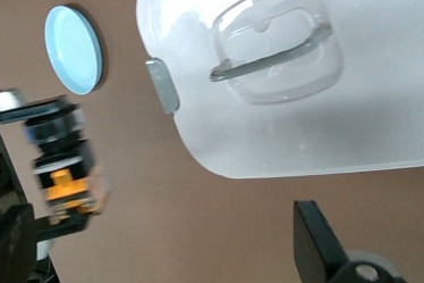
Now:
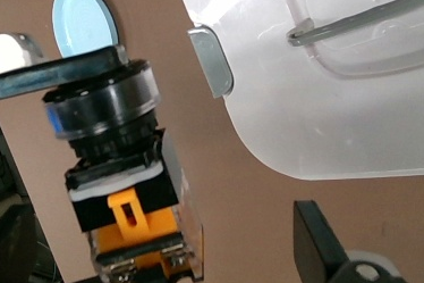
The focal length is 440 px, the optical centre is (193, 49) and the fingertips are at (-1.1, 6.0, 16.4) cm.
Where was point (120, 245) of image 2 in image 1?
[58, 196]
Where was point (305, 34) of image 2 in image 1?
[223, 72]
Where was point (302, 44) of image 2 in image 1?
[223, 78]
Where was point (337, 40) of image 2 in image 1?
[247, 76]
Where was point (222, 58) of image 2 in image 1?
[171, 84]
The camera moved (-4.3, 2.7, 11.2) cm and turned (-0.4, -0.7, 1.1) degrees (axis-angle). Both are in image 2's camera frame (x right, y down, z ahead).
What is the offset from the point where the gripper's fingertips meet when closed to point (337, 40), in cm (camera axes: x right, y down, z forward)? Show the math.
Same point in image 1: (247, 76)
Lens distortion: small
With the camera's turn undone = (247, 76) rotated by (0.4, 0.7, -1.1) degrees = (253, 72)
Shift in x = 253 − 337 = -84 px
Pixels from centre = 253 − 193 = 60 px
Depth = (focal length × move right − pixels from centre × move ahead) ÷ shift = (440 × (-4.3) − 60 × 11.2) ÷ (-84) = (-1892 − 672) ÷ (-84) = -2564 ÷ (-84) = 30.5 cm
Right of the camera = (x − centre x) × depth ÷ focal length = (337 − 193) × 30.5 ÷ 440 = 10.0 cm
Down from the camera = (y − centre y) × depth ÷ focal length = (40 − 49) × 30.5 ÷ 440 = -0.6 cm
From the fingertips = (right, down, depth) − fingertips = (10.0, -0.6, 30.5) − (-1.1, 6.0, 16.4) = (11.1, -6.6, 14.1) cm
Is that point where the fingertips would close? no
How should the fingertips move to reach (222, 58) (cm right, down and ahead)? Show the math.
Same point in image 1: (171, 84)
Lens distortion: small
With the camera's turn undone = (171, 84) rotated by (0.4, 0.7, -1.1) degrees = (177, 81)
Shift in x = 177 − 222 = -45 px
Pixels from centre = 177 − 193 = -16 px
Depth = (focal length × move right − pixels from centre × move ahead) ÷ shift = (440 × (-4.3) − (-16) × 11.2) ÷ (-45) = (-1892 − (-179.2)) ÷ (-45) = -1712.8 ÷ (-45) = 38.1 cm
Right of the camera = (x − centre x) × depth ÷ focal length = (222 − 193) × 38.1 ÷ 440 = 2.5 cm
Down from the camera = (y − centre y) × depth ÷ focal length = (58 − 49) × 38.1 ÷ 440 = 0.8 cm
From the fingertips = (right, down, depth) − fingertips = (2.5, 0.8, 38.1) − (-1.1, 6.0, 16.4) = (3.6, -5.2, 21.7) cm
Is that point where the fingertips would close? no
